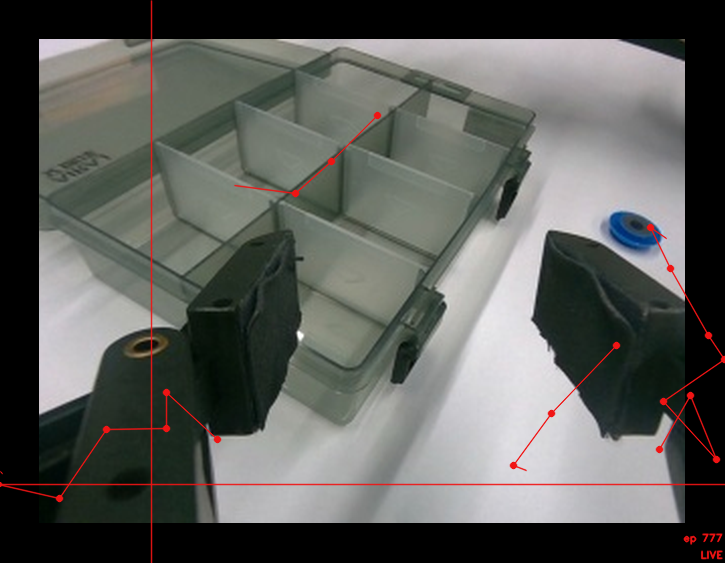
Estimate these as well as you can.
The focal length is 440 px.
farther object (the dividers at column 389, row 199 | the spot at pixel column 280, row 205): dividers at column 389, row 199
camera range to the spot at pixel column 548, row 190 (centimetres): 26.5
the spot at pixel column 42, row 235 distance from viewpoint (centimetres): 20.4
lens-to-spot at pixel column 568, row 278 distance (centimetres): 8.6
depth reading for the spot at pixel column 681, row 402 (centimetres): 6.5
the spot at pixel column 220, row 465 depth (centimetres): 14.3
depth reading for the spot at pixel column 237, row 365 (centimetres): 7.6
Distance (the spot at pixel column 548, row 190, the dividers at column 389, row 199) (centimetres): 12.0
